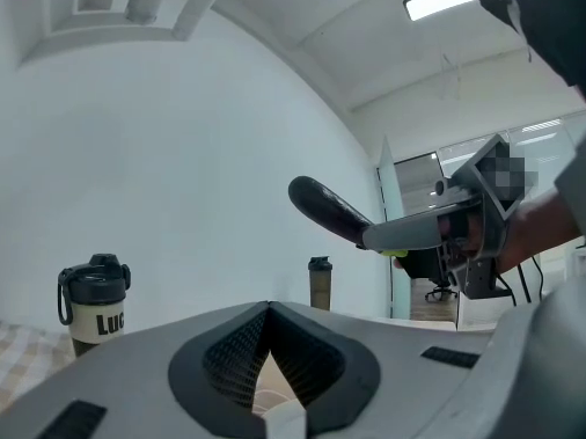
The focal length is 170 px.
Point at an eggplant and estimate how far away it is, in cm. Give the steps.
Position in the image: (328, 207)
Edge pixels: (320, 225), (339, 197)
Size in pixels = sqrt((339 - 320)**2 + (225 - 197)**2) = 34 px
True size ~ 3.8 cm
Depth = focal length * true size / size in pixels = 170 * 3.8 / 34 = 19.0 cm
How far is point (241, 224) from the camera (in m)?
0.61
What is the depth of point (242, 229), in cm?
61.5
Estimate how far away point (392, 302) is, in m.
1.88
